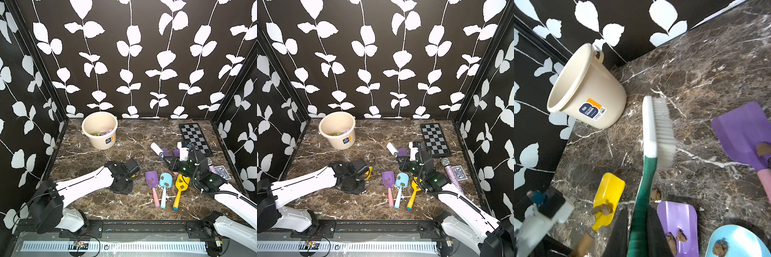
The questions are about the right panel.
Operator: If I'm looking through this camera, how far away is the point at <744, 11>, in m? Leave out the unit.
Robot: 0.356
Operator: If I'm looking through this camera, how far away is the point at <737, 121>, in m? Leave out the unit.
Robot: 0.251
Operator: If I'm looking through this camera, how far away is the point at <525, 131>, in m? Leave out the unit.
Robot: 0.605
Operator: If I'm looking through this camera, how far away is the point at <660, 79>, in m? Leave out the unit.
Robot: 0.442
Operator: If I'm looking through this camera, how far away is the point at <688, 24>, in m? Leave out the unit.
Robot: 0.476
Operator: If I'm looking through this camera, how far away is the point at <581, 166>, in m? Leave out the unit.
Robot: 0.515
